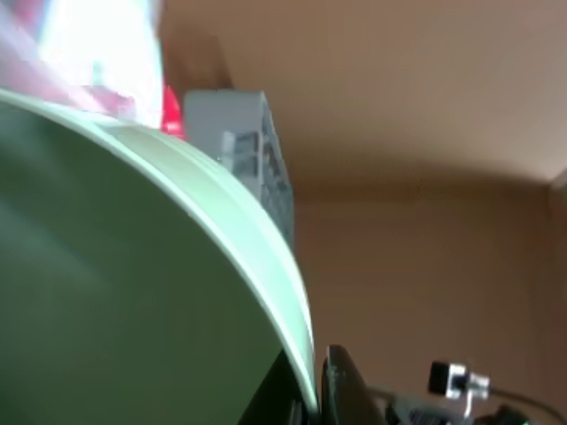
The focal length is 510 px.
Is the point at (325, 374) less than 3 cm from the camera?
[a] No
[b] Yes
[a]
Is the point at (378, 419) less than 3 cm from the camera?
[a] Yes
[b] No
[b]
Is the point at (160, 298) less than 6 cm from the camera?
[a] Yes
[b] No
[b]
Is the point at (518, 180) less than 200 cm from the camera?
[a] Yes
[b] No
[a]
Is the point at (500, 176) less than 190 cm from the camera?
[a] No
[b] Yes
[b]
